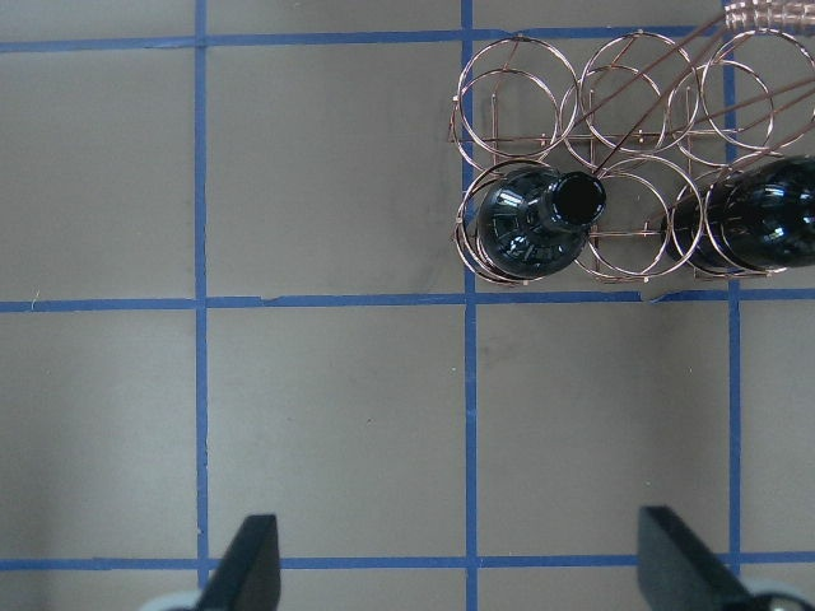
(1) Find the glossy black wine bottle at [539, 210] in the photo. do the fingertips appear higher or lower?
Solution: lower
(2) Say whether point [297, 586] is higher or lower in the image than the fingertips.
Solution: lower
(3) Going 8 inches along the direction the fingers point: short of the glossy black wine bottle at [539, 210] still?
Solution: no
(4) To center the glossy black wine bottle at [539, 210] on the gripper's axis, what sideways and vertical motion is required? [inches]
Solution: 2.1 to the right and 3.7 up
